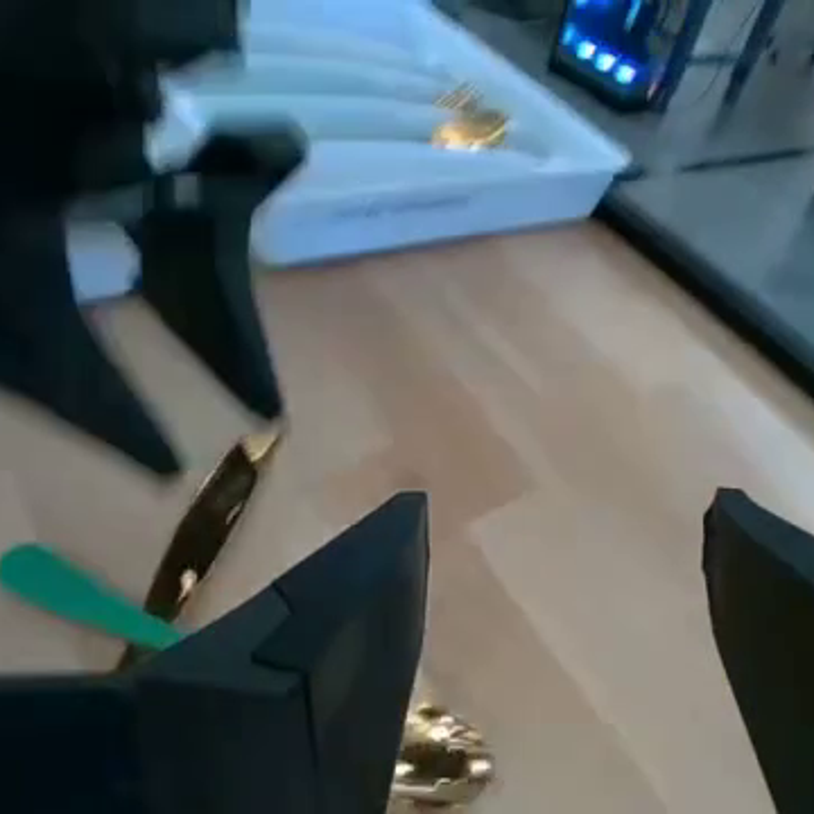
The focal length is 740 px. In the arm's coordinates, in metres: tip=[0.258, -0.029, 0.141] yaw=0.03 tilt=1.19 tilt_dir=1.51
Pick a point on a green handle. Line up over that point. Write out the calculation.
Green handle: pixel (39, 575)
Going straight down, the gripper lands: below the picture
Offset right in the picture ≈ -0.137 m
Offset up in the picture ≈ 0.073 m
Picture right, in the arm's axes = (cos(yaw), sin(yaw)) = (cos(0.03), sin(0.03)) = (1.000, 0.030)
Picture up, in the arm's axes = (-sin(yaw), cos(yaw)) = (-0.030, 1.000)
Move = offset right × picture right + offset up × picture up = -0.137 × (1.000, 0.030) + 0.073 × (-0.030, 1.000) = (-0.139, 0.069) m
Target = tip + move = (0.258, -0.029) + (-0.139, 0.069) = (0.119, 0.040) m
Length of the move = √((-0.139)² + 0.069²) = 0.155 m
Lined up to begin with (within 0.02 m)? 0.155 ≥ 0.02, so no
